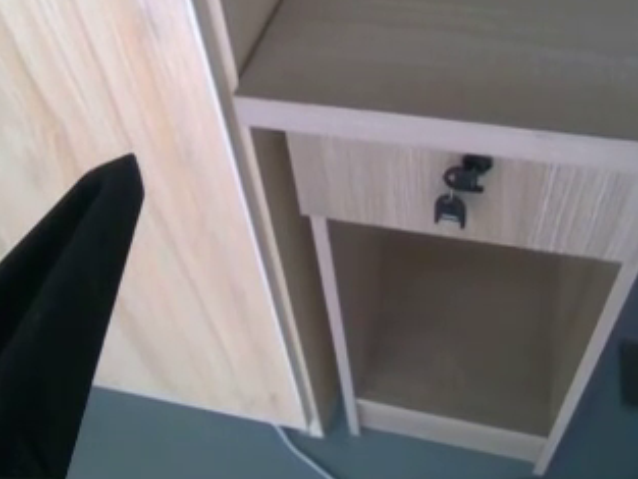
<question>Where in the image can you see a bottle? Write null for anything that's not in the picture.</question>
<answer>null</answer>
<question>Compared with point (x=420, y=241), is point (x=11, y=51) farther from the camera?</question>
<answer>No.</answer>
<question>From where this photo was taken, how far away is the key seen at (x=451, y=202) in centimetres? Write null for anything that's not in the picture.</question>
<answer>49.5 cm.</answer>
